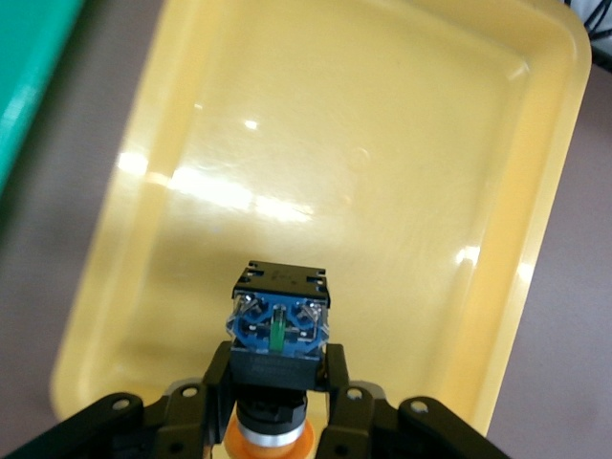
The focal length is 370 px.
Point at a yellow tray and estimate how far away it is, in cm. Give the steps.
Location: (316, 142)
Opposite edges: (104, 202), (547, 218)
Apparent size = √((547 - 104)² + (218 - 202)²) = 443 px
Actual size ≈ 27.6 cm
Depth = focal length · actual size / apparent size = 370 · 27.6 / 443 = 23.1 cm
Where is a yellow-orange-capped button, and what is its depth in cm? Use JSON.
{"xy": [279, 348], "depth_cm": 13.4}
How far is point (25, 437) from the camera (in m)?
0.208
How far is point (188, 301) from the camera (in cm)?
22.5
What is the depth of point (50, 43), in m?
0.183
